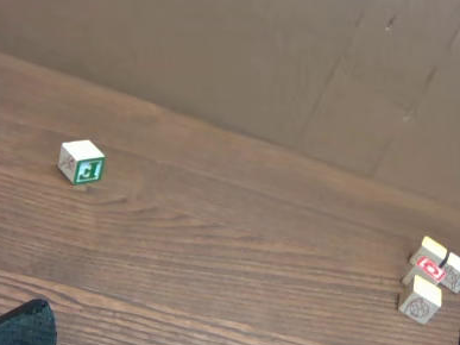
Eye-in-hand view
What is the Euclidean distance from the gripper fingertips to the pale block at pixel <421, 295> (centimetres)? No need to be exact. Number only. 34
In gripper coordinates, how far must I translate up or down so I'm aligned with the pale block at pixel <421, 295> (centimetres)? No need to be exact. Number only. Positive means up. -19
